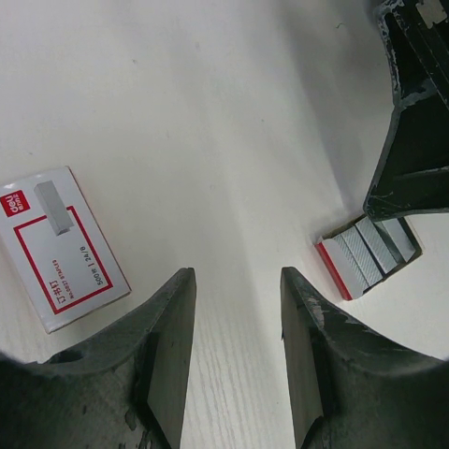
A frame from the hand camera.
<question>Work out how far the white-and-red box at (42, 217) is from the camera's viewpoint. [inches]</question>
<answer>7.1 inches</answer>
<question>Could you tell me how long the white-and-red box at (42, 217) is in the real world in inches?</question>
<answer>2.7 inches</answer>
